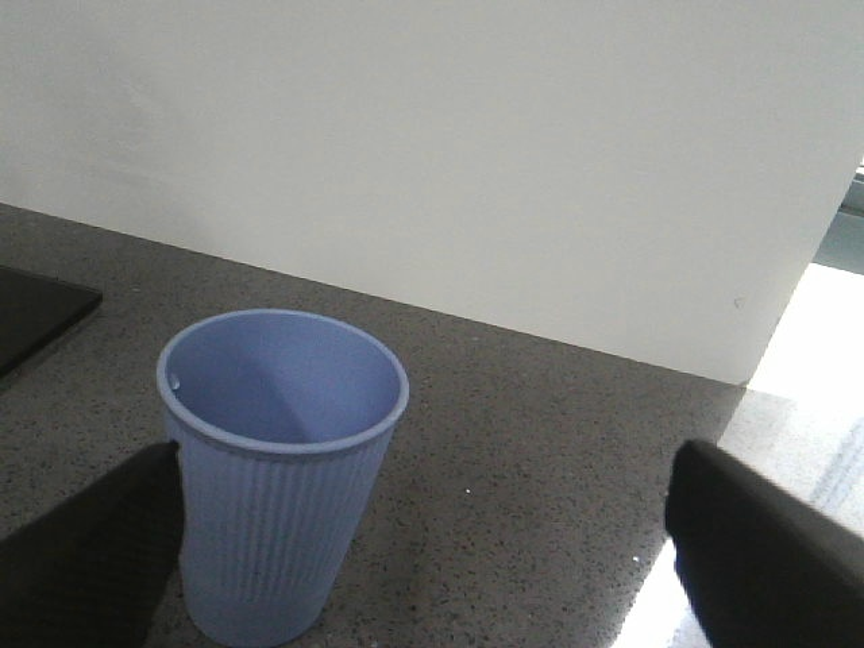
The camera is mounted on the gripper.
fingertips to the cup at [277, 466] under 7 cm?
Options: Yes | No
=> No
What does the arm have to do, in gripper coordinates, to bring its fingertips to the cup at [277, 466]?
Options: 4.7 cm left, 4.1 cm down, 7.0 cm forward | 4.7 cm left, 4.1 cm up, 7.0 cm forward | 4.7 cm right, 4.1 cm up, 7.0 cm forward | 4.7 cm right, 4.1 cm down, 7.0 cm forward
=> 4.7 cm left, 4.1 cm down, 7.0 cm forward
